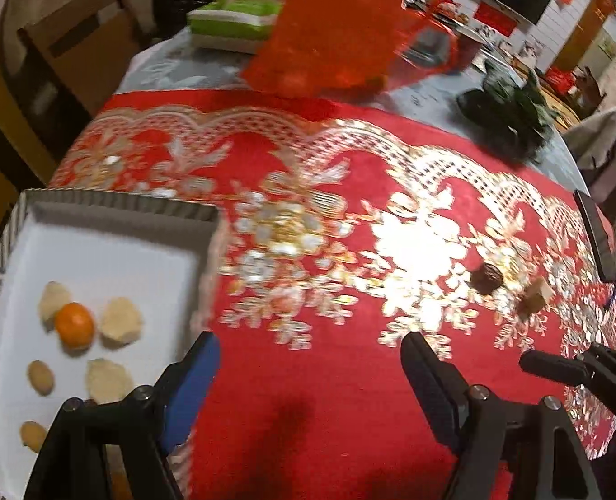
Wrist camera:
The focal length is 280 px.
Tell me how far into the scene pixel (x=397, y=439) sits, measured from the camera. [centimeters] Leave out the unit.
15.0
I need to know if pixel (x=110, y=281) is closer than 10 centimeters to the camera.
no
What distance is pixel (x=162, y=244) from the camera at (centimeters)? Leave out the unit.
18.7
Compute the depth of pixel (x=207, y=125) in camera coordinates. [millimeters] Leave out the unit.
244
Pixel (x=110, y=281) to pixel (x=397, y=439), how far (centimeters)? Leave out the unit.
23.7
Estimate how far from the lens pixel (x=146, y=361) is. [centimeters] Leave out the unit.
15.3
